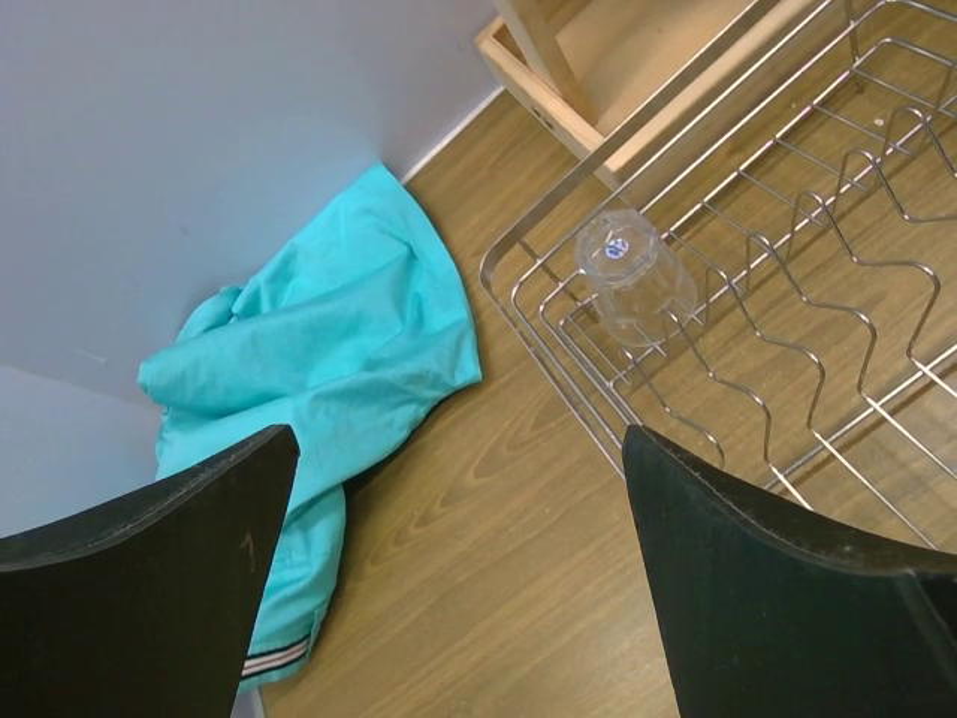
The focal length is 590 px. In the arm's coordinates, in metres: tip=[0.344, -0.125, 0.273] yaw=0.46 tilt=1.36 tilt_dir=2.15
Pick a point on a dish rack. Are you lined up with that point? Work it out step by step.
Dish rack: at (805, 380)
Spot straight below the gripper: (684, 558)
Error right in the picture ≈ 0.086 m
Error up in the picture ≈ 0.096 m
Picture right, in the arm's axes = (cos(yaw), sin(yaw)) = (cos(0.46), sin(0.46)) = (0.896, 0.444)
Picture up, in the arm's axes = (-sin(yaw), cos(yaw)) = (-0.444, 0.896)
Move = error right × picture right + error up × picture up = 0.086 × (0.896, 0.444) + 0.096 × (-0.444, 0.896) = (0.034, 0.124) m
New position = tip + move = (0.344, -0.125) + (0.034, 0.124) = (0.378, -0.001) m
Length of the move = √(0.034² + 0.124²) = 0.129 m
Lined up (within 0.02 m)? 0.129 ≥ 0.02, so no
